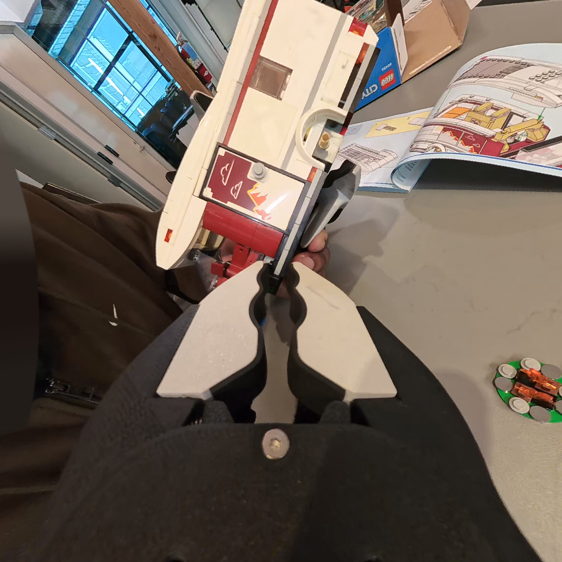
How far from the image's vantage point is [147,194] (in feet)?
9.699

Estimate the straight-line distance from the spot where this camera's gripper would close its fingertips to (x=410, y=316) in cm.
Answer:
12.4

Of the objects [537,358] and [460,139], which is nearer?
[537,358]

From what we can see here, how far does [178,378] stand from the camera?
6.8 centimetres

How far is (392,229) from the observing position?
24.5 centimetres

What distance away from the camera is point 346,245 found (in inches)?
10.70

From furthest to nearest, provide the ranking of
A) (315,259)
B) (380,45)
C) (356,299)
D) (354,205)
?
(380,45)
(354,205)
(356,299)
(315,259)

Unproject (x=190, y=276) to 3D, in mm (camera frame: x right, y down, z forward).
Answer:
(-145, -7, 379)

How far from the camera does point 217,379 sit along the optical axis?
67 mm

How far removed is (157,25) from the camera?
79.49 inches

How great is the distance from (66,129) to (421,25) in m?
3.278

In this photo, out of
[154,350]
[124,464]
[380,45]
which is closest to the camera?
[124,464]

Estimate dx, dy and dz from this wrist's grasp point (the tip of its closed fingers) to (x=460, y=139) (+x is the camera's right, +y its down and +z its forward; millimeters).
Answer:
(152, -110, 54)

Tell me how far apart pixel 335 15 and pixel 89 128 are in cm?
389.5

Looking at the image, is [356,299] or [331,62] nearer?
[331,62]

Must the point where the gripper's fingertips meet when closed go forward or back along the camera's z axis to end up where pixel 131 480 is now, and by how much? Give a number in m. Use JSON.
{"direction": "back", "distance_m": 0.100}

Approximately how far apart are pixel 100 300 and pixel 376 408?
35.2cm

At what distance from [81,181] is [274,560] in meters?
3.540

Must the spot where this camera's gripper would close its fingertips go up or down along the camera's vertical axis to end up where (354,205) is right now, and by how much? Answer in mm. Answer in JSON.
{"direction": "up", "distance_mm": 86}

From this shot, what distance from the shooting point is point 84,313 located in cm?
28.1

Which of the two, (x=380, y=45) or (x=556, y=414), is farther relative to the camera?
(x=380, y=45)

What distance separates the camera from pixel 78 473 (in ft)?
0.160

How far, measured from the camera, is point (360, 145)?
0.340 metres

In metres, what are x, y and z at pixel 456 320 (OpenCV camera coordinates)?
(0.129, 0.029, 0.173)

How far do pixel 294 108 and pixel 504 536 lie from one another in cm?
16.5

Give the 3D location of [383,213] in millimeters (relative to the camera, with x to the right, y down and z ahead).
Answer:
(114, -75, 262)

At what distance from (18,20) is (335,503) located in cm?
505.0
